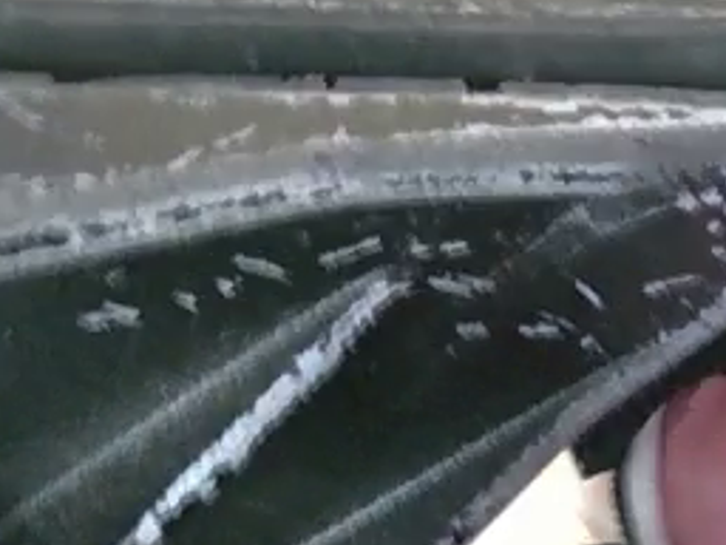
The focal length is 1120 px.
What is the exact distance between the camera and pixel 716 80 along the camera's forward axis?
0.285 ft

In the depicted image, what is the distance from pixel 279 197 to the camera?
7.0 centimetres

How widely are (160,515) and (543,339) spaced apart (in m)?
0.03

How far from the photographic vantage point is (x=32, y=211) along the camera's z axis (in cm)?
6.6

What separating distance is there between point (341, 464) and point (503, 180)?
0.03m

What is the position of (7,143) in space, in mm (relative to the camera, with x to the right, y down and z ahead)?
(-20, -7, 69)

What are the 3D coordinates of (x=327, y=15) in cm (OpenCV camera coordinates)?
(-0.2, -1.7, 8.1)

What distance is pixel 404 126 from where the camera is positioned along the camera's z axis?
0.247ft

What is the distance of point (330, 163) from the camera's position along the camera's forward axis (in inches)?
2.83

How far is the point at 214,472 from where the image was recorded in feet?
0.27

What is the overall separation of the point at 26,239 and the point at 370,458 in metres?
0.03

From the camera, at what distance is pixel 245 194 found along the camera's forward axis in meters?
0.07

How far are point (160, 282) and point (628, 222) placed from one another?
33 mm

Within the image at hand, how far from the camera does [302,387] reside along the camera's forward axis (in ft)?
0.27

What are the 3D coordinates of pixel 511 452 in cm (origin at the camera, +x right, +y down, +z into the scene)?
(1.2, 1.5, 9.2)

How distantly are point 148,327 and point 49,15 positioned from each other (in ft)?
0.07

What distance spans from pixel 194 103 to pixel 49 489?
28mm

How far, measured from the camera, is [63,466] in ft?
0.26
